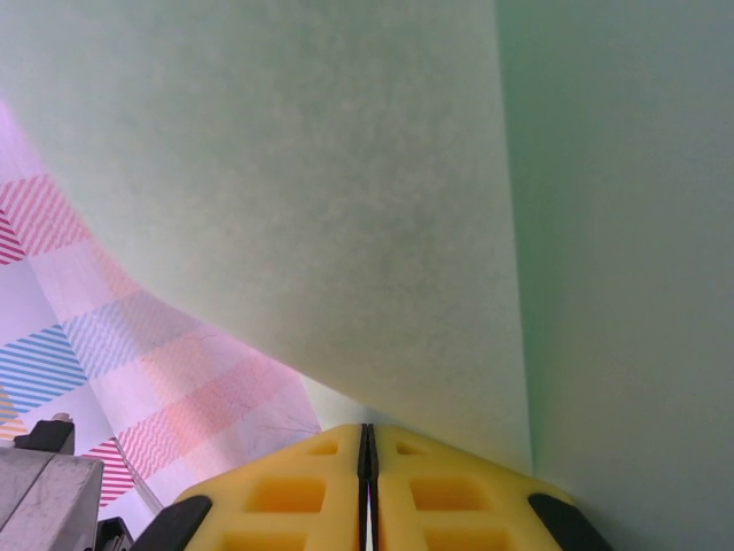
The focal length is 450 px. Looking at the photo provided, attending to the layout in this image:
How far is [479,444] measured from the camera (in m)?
0.075

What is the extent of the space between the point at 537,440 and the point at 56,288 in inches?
17.94

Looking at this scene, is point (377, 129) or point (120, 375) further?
point (120, 375)

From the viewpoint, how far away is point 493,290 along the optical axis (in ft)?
0.198

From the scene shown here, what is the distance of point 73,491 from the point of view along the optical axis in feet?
0.297

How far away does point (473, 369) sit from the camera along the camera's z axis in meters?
0.068

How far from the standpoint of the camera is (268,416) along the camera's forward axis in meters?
0.138

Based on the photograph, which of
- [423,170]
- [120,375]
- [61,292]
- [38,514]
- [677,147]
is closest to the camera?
[677,147]

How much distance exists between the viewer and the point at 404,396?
0.082m

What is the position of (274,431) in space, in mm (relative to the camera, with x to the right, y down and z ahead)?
(-27, 48, 139)

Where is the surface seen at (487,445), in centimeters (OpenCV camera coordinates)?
(2.1, 2.8, 7.4)

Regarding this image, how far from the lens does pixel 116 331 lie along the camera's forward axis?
26.9cm

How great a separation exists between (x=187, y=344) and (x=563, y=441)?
0.477 feet

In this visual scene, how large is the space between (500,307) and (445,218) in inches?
0.55

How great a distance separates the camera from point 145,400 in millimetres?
295

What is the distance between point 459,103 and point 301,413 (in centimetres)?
9.2

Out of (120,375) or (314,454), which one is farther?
(120,375)
